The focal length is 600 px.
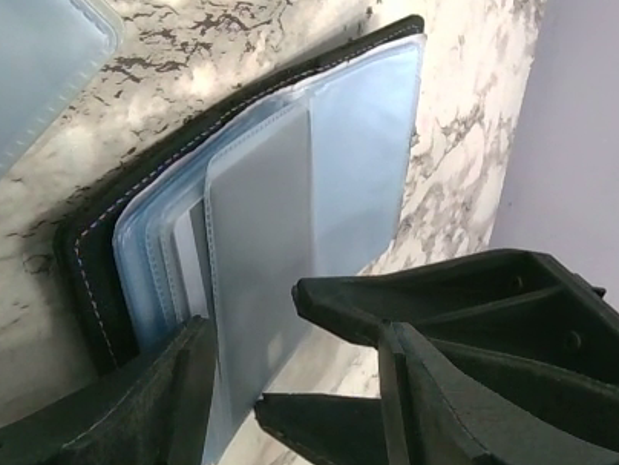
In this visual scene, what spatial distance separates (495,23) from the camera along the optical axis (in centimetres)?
39.5

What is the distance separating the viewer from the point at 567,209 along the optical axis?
60.0cm

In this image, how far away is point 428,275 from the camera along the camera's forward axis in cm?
19.0

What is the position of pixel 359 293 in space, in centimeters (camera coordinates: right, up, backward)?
(1.5, -1.8, -17.6)

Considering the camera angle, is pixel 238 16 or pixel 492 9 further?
pixel 492 9

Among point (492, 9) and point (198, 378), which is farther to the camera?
point (492, 9)

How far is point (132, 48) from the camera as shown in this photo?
0.420ft

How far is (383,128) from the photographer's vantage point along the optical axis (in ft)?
0.733

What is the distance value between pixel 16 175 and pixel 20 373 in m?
0.042

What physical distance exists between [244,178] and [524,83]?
461 mm

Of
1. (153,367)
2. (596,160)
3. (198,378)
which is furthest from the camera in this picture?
(596,160)

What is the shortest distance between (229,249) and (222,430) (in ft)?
0.201

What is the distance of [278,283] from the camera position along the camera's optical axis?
0.188m

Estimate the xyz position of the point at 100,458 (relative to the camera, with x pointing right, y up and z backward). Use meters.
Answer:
(-0.028, -0.030, -0.080)

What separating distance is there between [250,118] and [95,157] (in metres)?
0.046

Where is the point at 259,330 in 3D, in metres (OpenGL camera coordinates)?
(-0.015, -0.030, -0.185)

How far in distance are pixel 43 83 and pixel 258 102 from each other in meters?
0.090

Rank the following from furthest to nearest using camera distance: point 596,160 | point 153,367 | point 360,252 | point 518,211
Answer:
point 518,211, point 596,160, point 360,252, point 153,367

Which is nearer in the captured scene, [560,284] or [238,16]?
[238,16]

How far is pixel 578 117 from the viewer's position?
573mm

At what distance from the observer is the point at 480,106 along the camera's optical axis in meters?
0.419

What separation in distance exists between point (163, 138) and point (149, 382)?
63mm

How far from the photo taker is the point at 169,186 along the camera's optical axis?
5.27 inches
